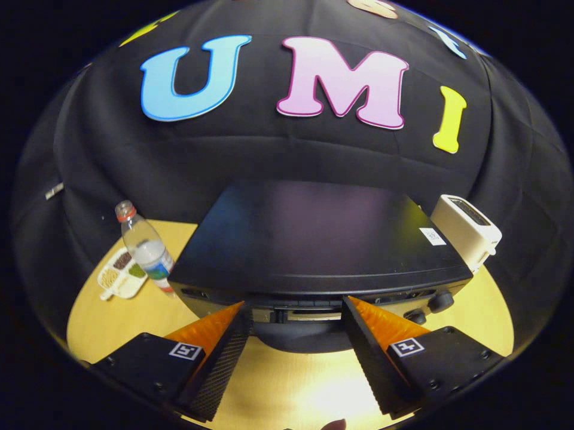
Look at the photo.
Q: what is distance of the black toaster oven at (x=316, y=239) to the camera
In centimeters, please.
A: It's about 19.6 centimetres away.
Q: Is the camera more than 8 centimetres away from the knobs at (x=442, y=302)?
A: yes
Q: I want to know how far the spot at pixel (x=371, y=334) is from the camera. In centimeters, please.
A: The camera is 8.2 centimetres from the spot at pixel (x=371, y=334).
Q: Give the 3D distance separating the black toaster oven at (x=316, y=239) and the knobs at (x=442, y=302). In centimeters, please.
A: About 18.1 centimetres.
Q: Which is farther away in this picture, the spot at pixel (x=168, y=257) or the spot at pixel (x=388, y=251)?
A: That would be the spot at pixel (x=168, y=257).
